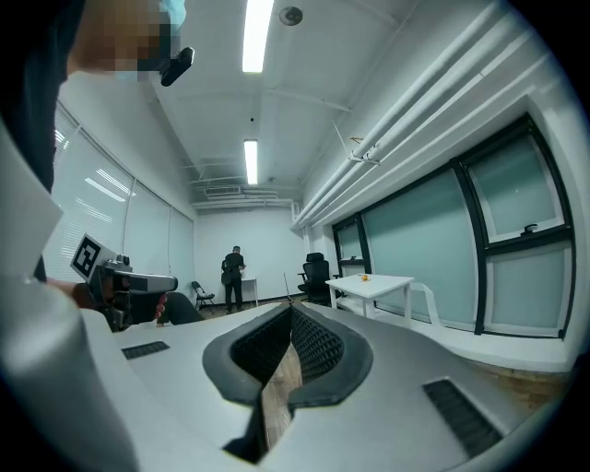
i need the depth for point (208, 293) I'd estimate 3.23 m.
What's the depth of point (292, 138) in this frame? 2.42 m from the camera.
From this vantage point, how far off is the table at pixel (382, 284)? The depth is 1.20 m.
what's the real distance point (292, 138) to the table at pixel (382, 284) The distance is about 2.81 m.
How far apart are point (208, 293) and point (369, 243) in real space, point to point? Around 4.00 m, point to point.
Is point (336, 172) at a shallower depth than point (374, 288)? no
